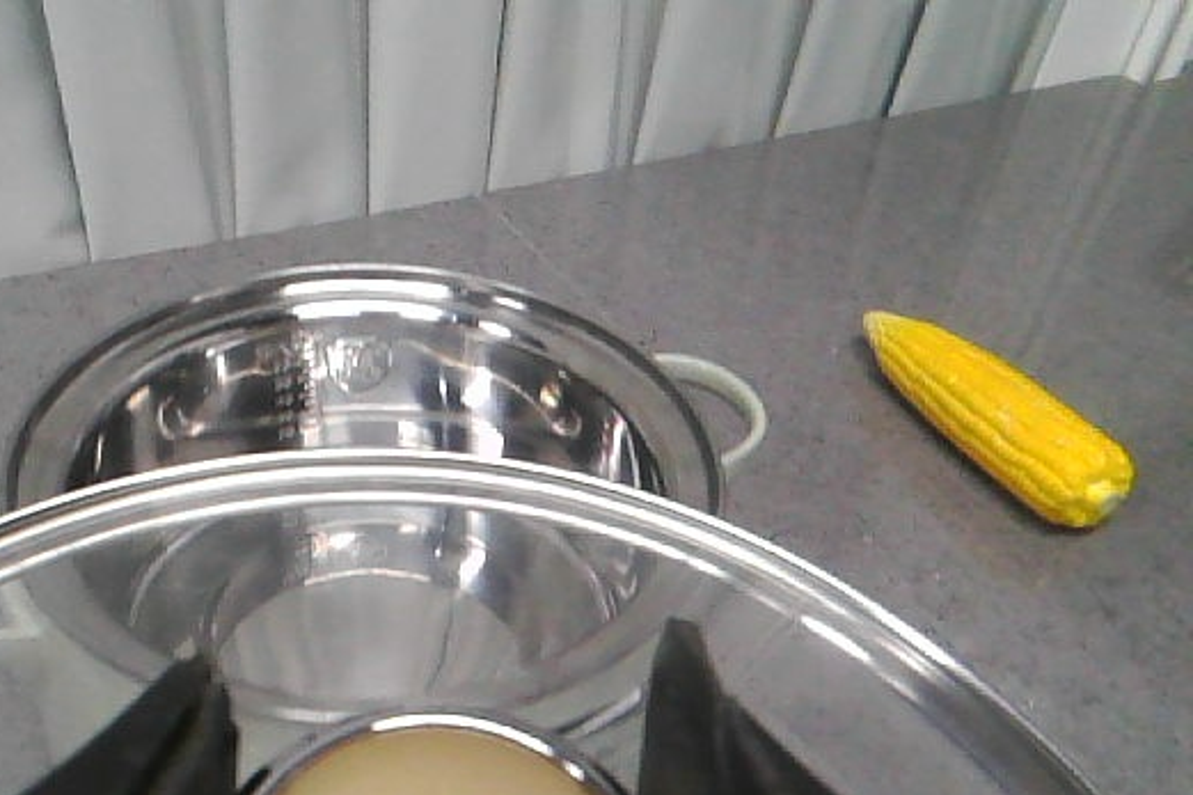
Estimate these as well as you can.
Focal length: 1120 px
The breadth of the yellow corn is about 5.0 centimeters.
